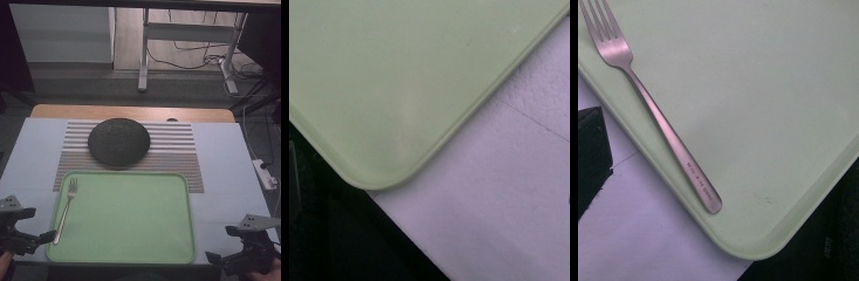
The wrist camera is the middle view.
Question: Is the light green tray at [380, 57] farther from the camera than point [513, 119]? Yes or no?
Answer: yes

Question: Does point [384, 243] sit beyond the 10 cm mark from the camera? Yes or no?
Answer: yes

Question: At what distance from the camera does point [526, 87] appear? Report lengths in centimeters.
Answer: around 20.3 cm

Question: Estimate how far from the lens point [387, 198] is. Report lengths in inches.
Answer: around 7.2 in

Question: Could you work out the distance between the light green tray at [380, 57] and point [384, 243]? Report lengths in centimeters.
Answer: around 14.6 cm

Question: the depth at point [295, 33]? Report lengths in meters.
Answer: around 0.267 m

